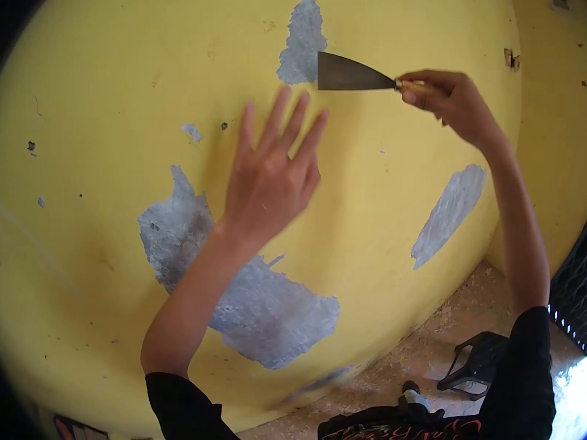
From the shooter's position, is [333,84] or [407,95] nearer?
[407,95]

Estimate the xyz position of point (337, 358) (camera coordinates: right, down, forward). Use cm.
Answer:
(17.2, 59.4, 81.9)

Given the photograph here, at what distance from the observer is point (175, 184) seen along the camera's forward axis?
25.8 centimetres

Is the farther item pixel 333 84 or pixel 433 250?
pixel 433 250

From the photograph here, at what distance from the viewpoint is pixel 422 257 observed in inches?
27.26

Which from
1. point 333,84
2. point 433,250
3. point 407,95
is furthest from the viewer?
point 433,250

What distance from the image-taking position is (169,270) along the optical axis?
12.25 inches

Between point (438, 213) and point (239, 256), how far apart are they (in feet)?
2.080

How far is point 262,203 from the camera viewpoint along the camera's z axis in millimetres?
213

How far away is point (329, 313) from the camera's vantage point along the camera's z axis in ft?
1.896

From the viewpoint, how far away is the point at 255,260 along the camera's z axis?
378mm

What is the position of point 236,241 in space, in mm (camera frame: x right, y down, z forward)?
(-59, 22, 229)

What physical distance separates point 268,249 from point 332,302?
11.02 inches

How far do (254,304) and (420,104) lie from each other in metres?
0.443

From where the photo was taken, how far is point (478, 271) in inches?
54.55

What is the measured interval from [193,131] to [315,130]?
147 millimetres

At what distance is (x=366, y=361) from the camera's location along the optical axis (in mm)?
1082

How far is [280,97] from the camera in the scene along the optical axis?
0.208 meters

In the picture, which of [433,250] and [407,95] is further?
[433,250]

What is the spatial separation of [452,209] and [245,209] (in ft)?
2.404

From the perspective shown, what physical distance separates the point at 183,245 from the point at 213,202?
85 millimetres

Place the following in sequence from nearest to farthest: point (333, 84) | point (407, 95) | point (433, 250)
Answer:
point (407, 95)
point (333, 84)
point (433, 250)

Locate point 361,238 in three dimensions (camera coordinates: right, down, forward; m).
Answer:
(0.151, 0.041, 0.485)
